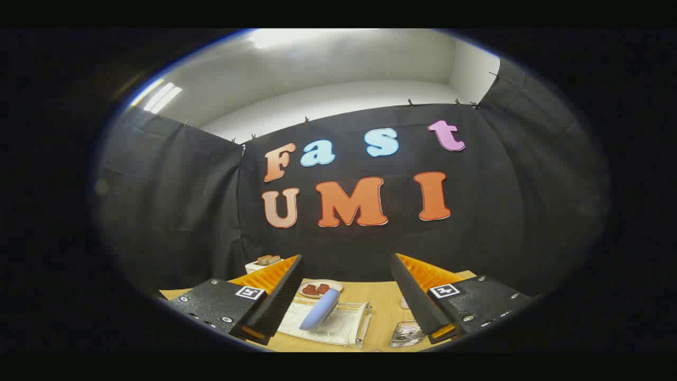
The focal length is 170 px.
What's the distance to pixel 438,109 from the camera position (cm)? Estimated at 70.9 centimeters.
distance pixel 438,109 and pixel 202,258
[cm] That's roughly 171.8 centimeters.
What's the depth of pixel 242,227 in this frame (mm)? The depth is 1020 millimeters.
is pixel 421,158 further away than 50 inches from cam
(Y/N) N
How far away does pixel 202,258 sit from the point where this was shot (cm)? About 75.9 centimeters.
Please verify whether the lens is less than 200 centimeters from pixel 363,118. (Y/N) Y
